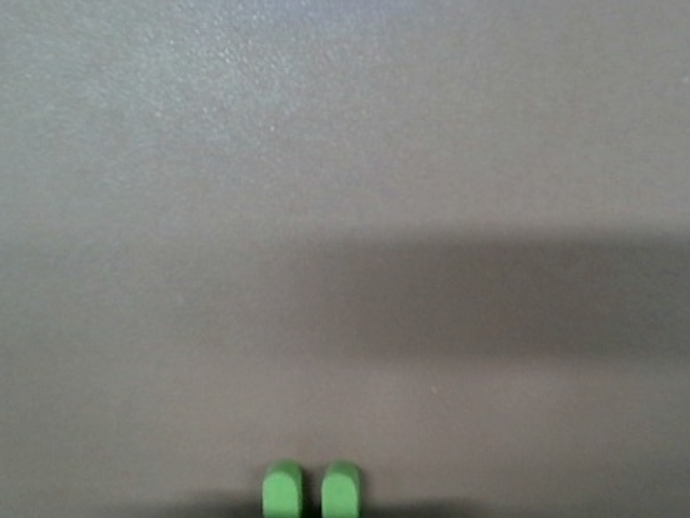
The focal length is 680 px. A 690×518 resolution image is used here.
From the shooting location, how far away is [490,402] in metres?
0.161

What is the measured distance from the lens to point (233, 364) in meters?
0.168

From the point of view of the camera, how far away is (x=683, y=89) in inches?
5.84

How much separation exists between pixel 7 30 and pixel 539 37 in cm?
12.3

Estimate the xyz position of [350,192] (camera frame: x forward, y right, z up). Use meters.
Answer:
(0.160, 0.001, 0.016)

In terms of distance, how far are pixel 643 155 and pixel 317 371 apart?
0.303 feet

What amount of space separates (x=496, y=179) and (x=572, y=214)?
2.0 cm

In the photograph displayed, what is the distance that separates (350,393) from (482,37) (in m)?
0.089

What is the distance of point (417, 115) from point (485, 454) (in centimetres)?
8.4

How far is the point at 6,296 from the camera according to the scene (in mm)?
173

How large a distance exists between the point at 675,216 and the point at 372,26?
82mm

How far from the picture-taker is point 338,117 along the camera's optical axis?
0.519 feet

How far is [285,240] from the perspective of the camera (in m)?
0.163

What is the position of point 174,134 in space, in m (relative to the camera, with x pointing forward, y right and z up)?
(0.163, -0.040, 0.029)

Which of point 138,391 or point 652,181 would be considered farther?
point 138,391

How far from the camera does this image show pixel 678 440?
0.516 ft

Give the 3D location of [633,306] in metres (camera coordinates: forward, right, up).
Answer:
(0.155, 0.069, -0.011)

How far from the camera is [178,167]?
164 mm

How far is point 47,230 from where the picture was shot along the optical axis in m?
0.169

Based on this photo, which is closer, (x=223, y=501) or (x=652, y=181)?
(x=652, y=181)
